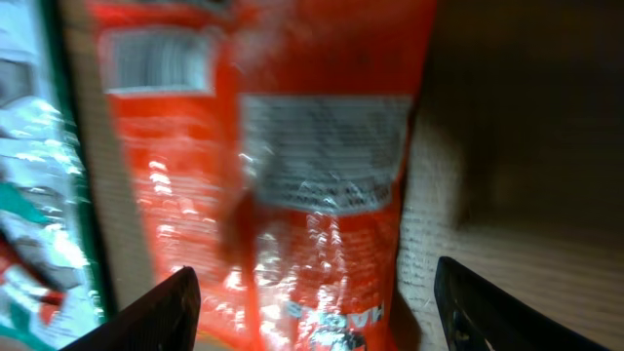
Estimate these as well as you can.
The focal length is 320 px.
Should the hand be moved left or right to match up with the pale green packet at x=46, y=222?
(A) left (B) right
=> (A) left
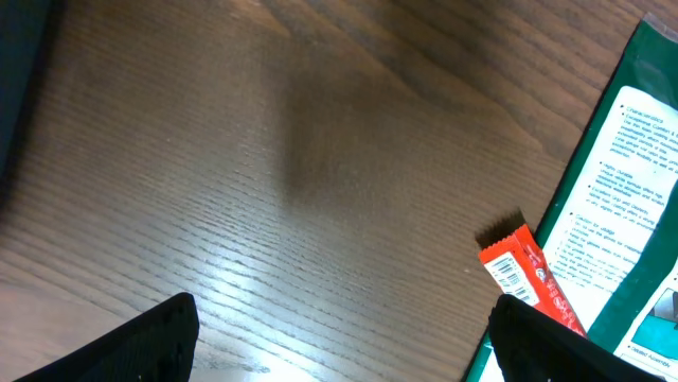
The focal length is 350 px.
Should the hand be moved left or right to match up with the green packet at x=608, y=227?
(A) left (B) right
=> (B) right
